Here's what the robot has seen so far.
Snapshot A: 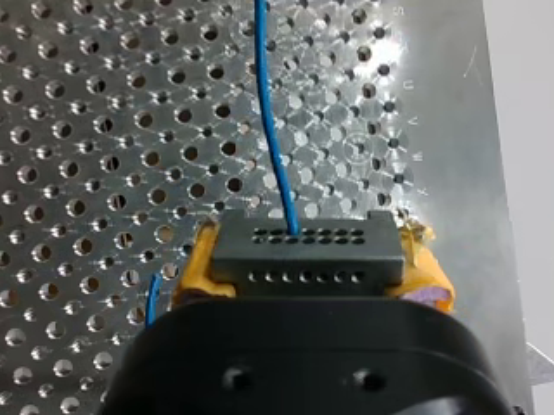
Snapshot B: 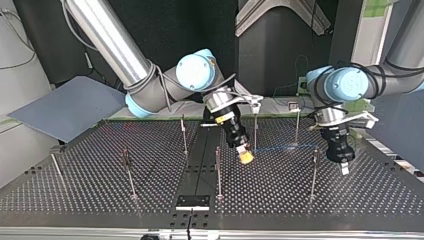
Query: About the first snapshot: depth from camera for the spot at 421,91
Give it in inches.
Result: Along the camera's viewing axis, the spot at 421,91 is 11.3 in out.
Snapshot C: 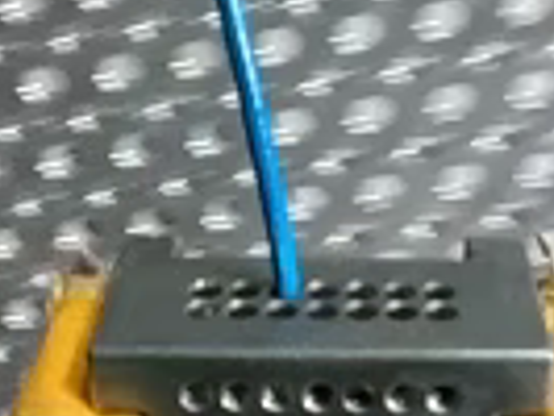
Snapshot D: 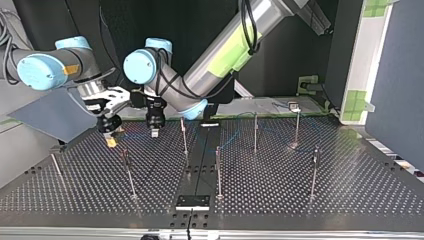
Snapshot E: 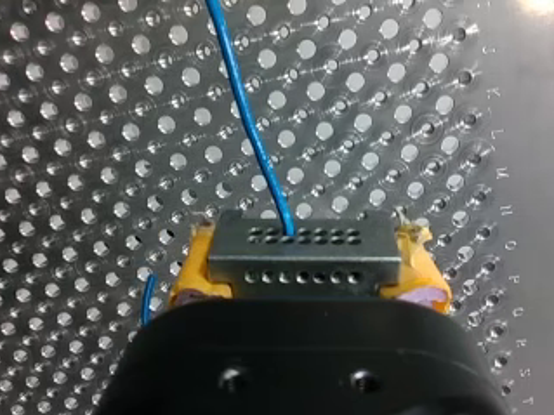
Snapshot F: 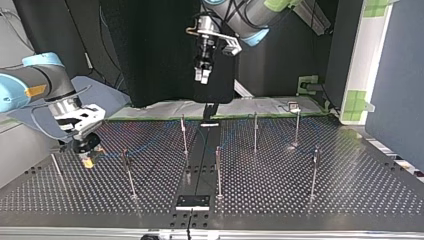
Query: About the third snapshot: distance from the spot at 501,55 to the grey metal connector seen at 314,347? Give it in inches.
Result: Measured in 3D, the distance from the spot at 501,55 to the grey metal connector seen at 314,347 is 7.5 in.
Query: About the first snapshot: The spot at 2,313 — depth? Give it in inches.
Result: Along the camera's viewing axis, the spot at 2,313 is 10.6 in out.
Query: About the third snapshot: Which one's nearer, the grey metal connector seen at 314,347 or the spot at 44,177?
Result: The nearer to the camera, of the grey metal connector seen at 314,347 and the spot at 44,177, is the grey metal connector seen at 314,347.
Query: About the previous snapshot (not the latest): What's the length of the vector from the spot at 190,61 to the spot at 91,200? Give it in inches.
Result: Straight-line distance, the spot at 190,61 to the spot at 91,200: 3.9 in.
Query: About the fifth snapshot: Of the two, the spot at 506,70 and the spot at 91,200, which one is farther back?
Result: Of the spot at 506,70 and the spot at 91,200, the one with the larger depth is the spot at 91,200.
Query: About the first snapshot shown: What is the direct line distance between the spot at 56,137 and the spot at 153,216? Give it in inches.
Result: The estimated distance from the spot at 153,216 to the spot at 56,137 is 2.4 in.
